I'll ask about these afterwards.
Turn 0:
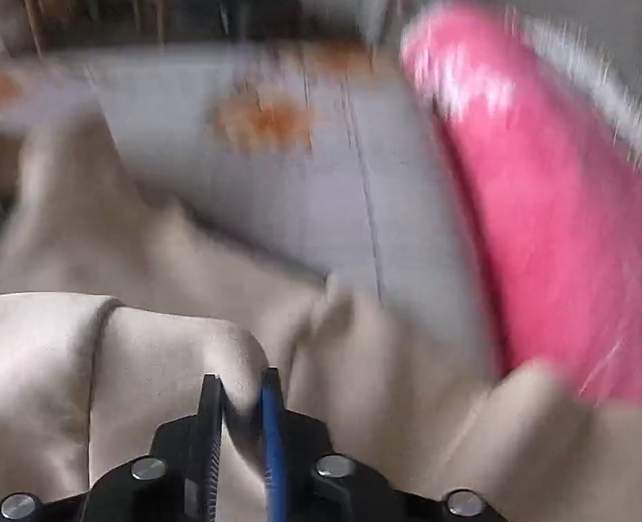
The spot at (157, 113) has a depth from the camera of 11.6 inches.
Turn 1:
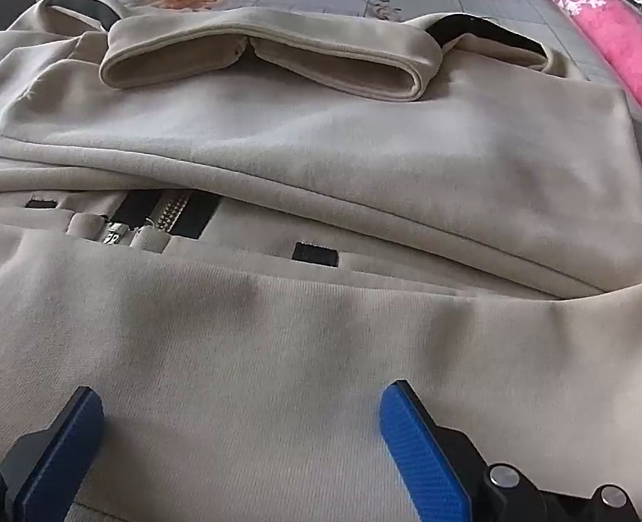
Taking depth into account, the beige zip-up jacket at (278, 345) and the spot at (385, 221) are 2.4 inches apart.
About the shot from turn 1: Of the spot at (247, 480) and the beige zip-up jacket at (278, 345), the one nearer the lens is the spot at (247, 480).
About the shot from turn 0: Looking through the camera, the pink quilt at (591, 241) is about 9.9 inches away.
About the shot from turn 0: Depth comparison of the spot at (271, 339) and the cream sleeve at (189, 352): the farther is the spot at (271, 339).
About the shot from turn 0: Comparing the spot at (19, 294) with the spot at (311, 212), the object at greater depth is the spot at (311, 212).
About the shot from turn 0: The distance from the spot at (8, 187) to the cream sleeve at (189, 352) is 6.2 inches.
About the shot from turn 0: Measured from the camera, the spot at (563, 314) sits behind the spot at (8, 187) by 1.6 inches.
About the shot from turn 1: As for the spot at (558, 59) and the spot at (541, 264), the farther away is the spot at (558, 59).
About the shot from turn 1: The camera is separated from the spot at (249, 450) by 4.3 inches.
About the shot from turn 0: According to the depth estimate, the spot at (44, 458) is 4.7 inches from the camera.
